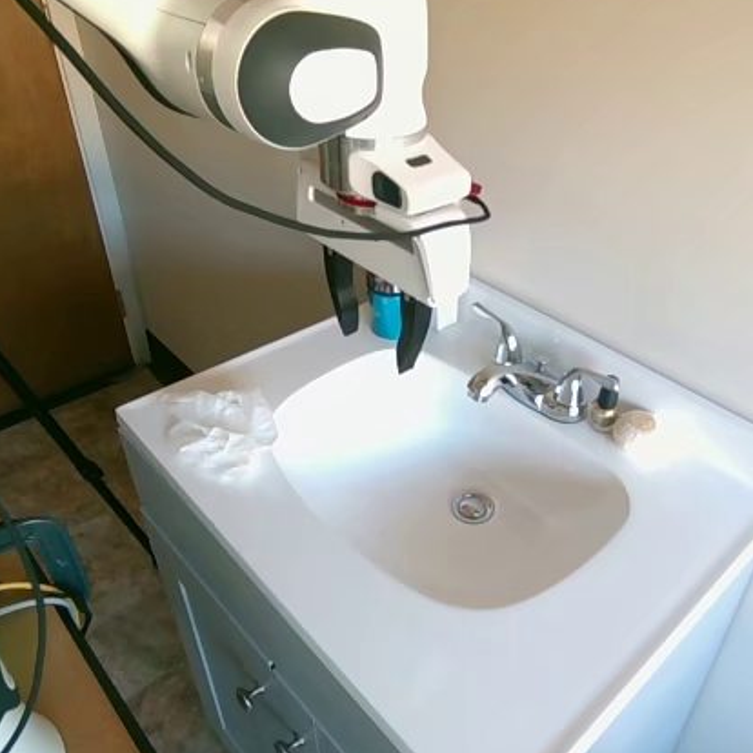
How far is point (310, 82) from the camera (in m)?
0.441
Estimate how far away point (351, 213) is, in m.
0.606
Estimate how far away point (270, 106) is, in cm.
43.8
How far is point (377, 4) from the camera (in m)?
0.475
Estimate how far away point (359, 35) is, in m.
0.454
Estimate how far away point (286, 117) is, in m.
0.445
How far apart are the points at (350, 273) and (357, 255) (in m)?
0.055
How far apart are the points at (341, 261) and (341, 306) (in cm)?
5.1
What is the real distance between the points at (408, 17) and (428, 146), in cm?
9.8
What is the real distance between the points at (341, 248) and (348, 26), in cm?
21.9
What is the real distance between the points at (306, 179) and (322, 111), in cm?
18.4
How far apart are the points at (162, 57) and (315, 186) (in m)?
0.178
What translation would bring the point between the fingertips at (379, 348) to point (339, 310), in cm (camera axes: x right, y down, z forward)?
-4.0, -3.7, 0.8
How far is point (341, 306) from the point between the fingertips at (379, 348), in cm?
5.5
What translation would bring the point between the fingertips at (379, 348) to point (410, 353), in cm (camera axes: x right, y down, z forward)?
3.2, 0.5, -4.6
